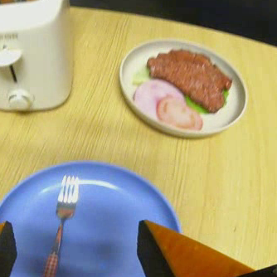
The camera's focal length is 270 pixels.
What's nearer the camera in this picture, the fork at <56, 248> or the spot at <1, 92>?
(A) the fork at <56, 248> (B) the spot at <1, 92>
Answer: A
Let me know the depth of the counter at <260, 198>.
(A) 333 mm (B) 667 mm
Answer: A
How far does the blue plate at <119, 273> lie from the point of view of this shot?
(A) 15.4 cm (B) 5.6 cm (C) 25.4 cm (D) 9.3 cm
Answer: C
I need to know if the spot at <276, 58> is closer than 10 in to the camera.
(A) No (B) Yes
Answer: A
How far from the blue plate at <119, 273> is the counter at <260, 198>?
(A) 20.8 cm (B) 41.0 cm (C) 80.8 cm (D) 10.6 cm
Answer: A
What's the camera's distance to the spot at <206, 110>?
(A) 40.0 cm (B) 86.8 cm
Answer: A
